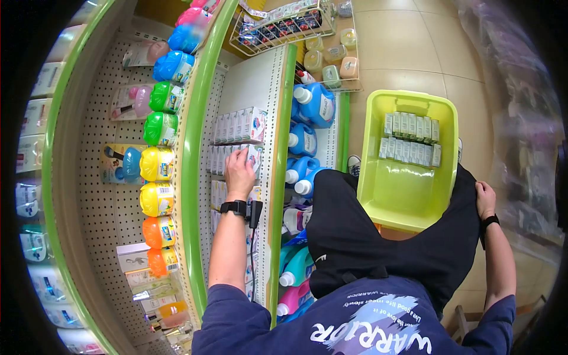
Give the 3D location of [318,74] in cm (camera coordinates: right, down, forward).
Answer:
(12.7, -57.8, 81.1)

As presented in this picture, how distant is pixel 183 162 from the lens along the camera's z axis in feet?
0.90

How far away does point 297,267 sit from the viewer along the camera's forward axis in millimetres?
664

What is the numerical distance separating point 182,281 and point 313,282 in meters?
0.32

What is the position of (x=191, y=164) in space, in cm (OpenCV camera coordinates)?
(-18.1, -3.7, 28.3)

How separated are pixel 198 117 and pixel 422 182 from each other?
3.043 ft

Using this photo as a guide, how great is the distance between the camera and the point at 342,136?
2.689 feet

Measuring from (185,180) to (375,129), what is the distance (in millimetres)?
790

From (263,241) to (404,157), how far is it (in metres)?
0.70

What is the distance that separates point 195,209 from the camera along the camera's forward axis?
29.0 centimetres

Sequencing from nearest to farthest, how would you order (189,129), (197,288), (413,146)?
1. (189,129)
2. (197,288)
3. (413,146)

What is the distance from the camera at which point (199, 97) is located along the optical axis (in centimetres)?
27.3

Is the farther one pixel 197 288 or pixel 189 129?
pixel 197 288

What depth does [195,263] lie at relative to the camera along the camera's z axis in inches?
11.96

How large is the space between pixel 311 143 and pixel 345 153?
18.0 centimetres

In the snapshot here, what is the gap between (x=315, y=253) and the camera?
0.45m

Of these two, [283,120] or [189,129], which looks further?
[283,120]

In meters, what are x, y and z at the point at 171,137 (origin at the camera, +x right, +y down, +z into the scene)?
(-0.231, -0.090, 0.277)

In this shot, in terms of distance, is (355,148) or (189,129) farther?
(355,148)

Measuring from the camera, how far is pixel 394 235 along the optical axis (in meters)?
0.56

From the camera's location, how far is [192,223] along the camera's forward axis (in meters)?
0.29

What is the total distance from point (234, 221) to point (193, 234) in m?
0.11

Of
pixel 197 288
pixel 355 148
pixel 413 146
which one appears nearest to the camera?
pixel 197 288
